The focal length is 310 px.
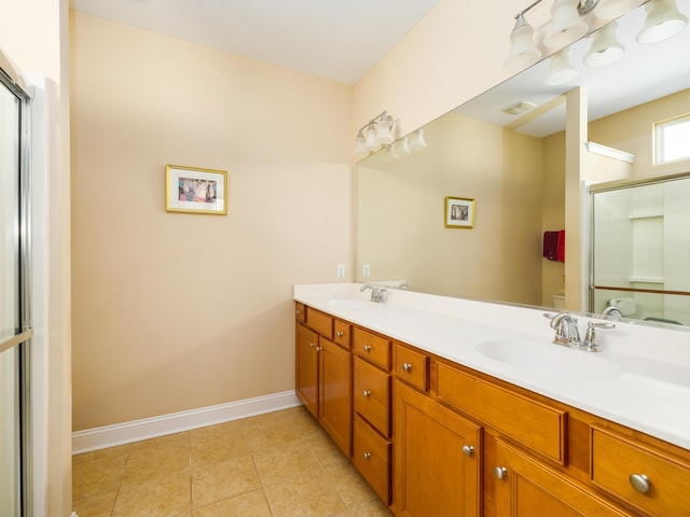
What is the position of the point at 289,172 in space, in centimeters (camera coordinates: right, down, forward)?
(-44, -67, 244)

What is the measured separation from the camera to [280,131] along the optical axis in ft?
7.93

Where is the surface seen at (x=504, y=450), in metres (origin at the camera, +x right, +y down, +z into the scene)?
(0.43, 0.52, 0.85)

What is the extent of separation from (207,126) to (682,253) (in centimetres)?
251

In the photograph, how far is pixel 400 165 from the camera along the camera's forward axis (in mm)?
2191

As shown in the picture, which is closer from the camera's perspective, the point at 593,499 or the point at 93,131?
the point at 593,499

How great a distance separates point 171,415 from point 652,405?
2.43 m

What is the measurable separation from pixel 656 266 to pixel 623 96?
0.57 meters

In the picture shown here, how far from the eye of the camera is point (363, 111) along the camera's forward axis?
254cm

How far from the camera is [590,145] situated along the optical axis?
114 cm

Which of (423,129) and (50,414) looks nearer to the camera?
(50,414)

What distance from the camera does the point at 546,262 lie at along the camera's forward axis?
1.29 m

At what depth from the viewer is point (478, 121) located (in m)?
1.60

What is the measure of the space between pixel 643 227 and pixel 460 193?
0.83 m

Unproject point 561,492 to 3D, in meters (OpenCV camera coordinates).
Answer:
(0.49, 0.53, 0.71)

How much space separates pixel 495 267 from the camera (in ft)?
4.99

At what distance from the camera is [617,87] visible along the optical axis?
106 cm

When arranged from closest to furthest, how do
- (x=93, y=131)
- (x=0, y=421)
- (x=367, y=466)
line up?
(x=0, y=421)
(x=367, y=466)
(x=93, y=131)

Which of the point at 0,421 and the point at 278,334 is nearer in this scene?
the point at 0,421

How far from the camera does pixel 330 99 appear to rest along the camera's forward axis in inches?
103

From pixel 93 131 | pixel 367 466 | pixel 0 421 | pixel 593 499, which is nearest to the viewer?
pixel 593 499

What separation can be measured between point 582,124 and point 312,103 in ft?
6.37

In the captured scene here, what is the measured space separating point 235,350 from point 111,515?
1028 mm
